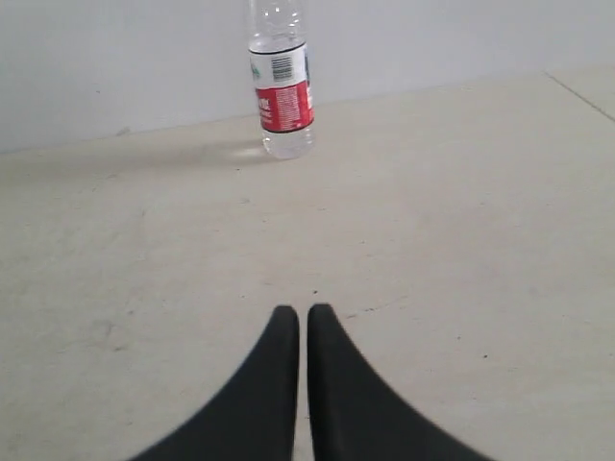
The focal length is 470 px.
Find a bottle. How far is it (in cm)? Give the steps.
Pixel: (279, 52)
Endpoints: (254, 81), (309, 75)
Size in pixels = sqrt((309 - 254)^2 + (81 - 75)^2) = 55 px
Real size: about 6.1 cm
Distance = focal length * real size / size in pixels = 470 * 6.1 / 55 = 52.1 cm
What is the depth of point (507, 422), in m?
0.272
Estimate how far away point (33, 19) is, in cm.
58.8
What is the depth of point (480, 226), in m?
0.417
